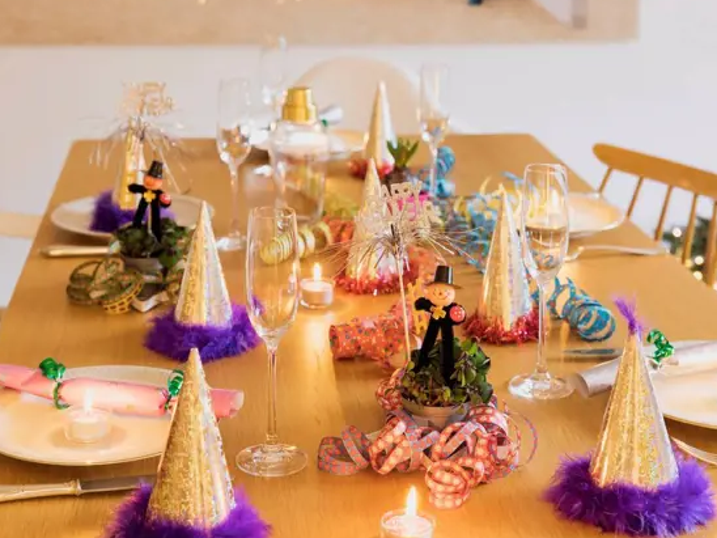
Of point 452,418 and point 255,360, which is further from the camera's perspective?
point 255,360

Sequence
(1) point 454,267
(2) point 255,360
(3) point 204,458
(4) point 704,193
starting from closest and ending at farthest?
(3) point 204,458
(2) point 255,360
(1) point 454,267
(4) point 704,193

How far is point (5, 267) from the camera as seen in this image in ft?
14.1

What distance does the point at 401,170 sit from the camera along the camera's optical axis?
2.21m

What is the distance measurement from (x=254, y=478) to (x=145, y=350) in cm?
42

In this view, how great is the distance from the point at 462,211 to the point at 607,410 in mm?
991

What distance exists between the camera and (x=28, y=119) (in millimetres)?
4145

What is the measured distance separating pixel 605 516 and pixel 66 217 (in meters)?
1.34

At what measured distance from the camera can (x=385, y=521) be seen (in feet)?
3.60

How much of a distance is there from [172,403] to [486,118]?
3143 millimetres

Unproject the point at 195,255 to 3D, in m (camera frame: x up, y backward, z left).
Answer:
(0.02, -1.59, 0.21)

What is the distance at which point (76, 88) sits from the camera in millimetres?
4134

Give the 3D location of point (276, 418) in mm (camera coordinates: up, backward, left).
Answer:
(-168, -1363, 92)

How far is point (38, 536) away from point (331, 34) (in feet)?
10.6

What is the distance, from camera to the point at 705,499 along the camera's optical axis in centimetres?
114

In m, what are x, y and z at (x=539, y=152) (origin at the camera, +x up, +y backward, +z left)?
(0.27, -2.80, -0.42)

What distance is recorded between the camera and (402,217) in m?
1.34

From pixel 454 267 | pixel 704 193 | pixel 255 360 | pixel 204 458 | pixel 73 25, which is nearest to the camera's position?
pixel 204 458

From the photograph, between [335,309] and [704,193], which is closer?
[335,309]

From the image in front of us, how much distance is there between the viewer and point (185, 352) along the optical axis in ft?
5.07

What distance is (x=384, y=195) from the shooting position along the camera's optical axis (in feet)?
4.48

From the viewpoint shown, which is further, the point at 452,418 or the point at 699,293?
the point at 699,293

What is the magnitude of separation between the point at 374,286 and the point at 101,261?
0.43 metres
